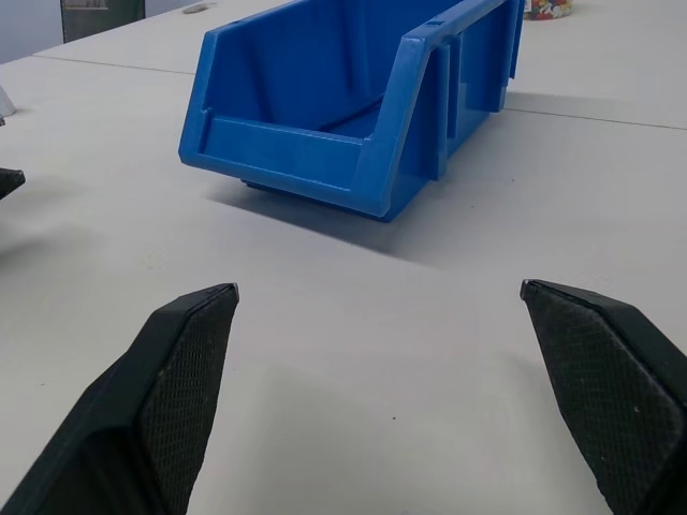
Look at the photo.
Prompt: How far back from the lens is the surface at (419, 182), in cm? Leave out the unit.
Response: 20.4

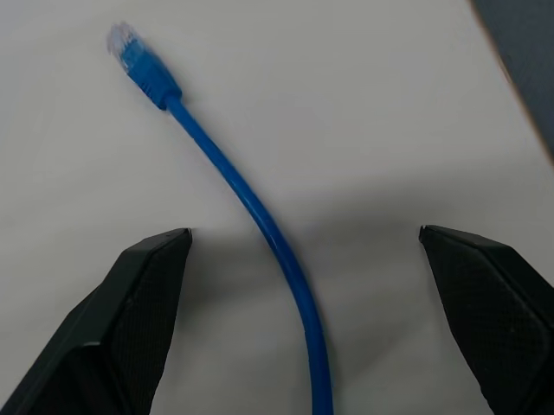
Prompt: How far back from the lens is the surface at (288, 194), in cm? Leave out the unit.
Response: 10.2

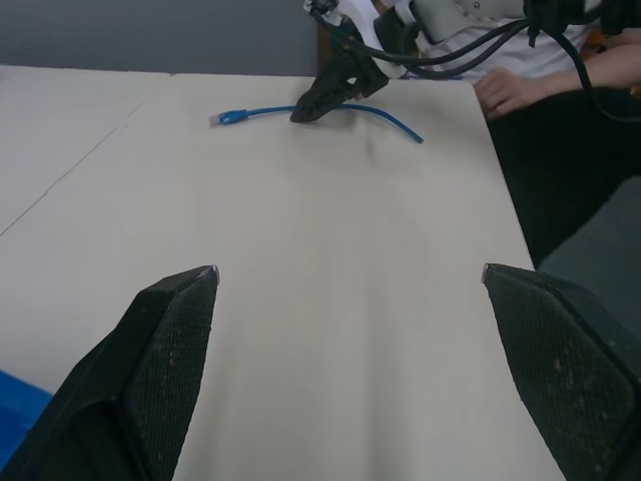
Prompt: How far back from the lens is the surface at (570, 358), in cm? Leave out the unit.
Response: 6.8

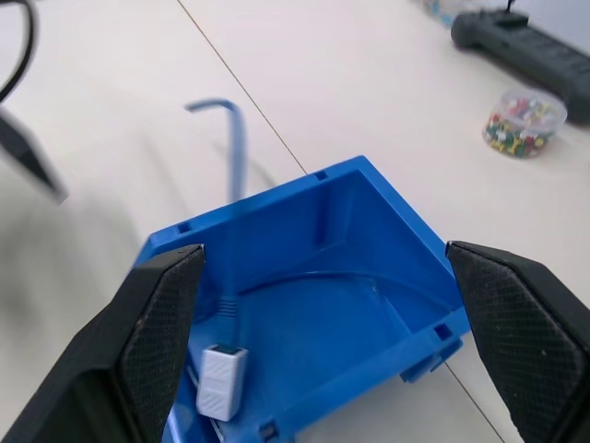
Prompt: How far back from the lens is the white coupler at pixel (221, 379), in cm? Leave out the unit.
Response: 19.4

